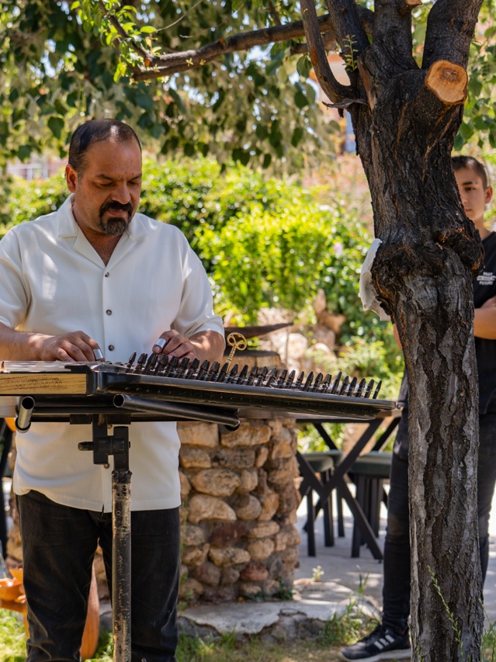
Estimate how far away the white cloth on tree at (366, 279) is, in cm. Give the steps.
Edges: (374, 238), (383, 320)
Actual size ≈ 22.4 cm
Apparent size = √((383 − 374)² + (320 − 238)²) = 82 px
Focal length ≈ 980 px
Depth = focal length × actual size / apparent size = 980 × 22.4 / 82 = 267.7 cm
